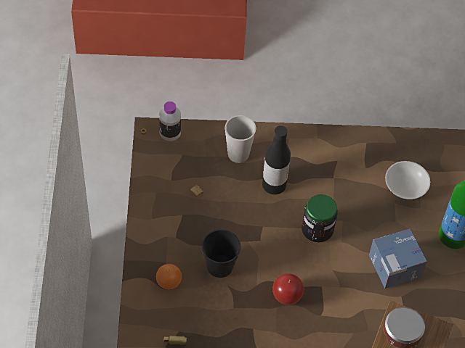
Tell me the distance between the camera and the cup located at <220, 252>.
Answer: 9.4ft
Tell me if the bottle located at <277, 163> is beyond 4ft from the camera. Write 1 for yes and 0 for no.
Answer: 1
From the viewpoint of this shot, is the jar located at <320, 218> under 20ft away? Write 1 for yes and 0 for no.
Answer: 1
Estimate depth: the point at <96, 28>.
Answer: 12.9ft
The point at <397, 133> — depth?
Answer: 10.1ft
